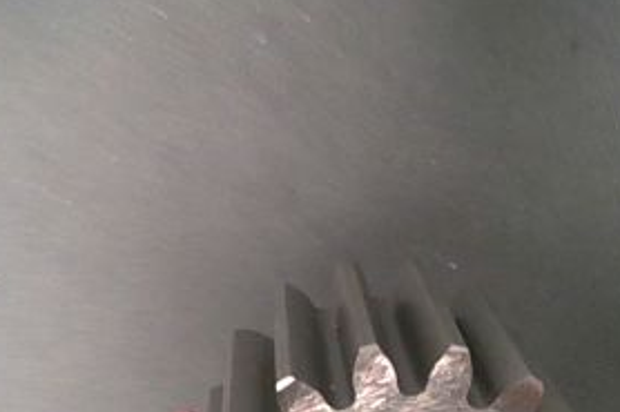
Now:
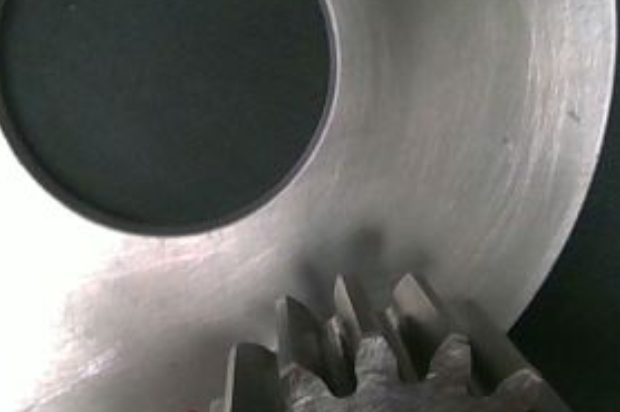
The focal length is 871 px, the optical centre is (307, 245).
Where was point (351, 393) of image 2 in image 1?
on the gripper
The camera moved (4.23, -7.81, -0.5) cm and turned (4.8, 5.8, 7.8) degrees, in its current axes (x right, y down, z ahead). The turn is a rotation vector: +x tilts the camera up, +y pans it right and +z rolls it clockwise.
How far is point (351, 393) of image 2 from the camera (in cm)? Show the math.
In image 1: it moves with the camera, so can't triangulate
Estimated depth ≈ 8.6 cm
